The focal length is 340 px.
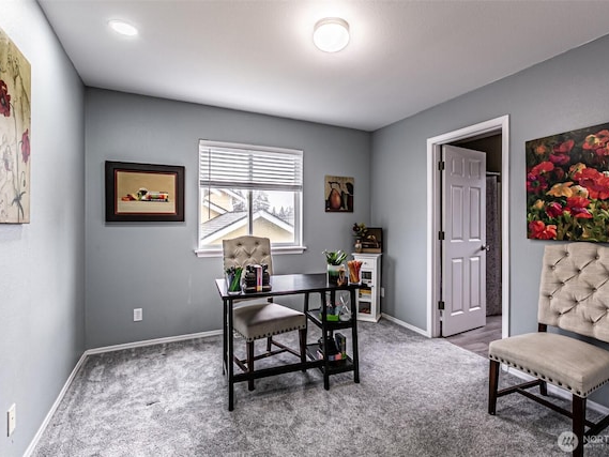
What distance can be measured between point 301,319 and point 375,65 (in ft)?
6.81

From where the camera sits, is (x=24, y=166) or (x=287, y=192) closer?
(x=24, y=166)

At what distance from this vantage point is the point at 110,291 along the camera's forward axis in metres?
3.25

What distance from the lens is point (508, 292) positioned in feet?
9.05

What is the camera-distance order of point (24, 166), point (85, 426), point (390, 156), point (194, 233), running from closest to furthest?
point (24, 166), point (85, 426), point (194, 233), point (390, 156)

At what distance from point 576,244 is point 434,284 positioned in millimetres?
1536

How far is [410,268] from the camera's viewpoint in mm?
3900

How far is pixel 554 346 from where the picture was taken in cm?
196

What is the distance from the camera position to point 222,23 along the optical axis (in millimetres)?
2121

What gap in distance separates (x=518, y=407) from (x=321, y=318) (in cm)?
144

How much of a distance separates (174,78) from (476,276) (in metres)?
3.76

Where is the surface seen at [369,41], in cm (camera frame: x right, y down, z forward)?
(45, -129, 230)

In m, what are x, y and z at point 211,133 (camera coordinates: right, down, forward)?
(-1.00, -1.03, 3.66)

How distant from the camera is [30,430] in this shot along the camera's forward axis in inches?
72.1

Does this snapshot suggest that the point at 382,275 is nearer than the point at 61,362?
No

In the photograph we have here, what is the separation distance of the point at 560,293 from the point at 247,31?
107 inches

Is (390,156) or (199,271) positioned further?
(390,156)

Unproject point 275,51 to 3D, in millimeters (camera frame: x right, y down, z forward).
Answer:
(-207, -1286, 2456)

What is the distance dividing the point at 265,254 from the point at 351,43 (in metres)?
1.92

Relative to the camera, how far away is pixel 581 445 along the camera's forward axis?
1654mm

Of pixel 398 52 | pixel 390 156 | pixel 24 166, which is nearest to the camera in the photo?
pixel 24 166

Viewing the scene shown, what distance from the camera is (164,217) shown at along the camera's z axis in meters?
3.42

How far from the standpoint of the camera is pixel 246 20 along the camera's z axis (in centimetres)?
209
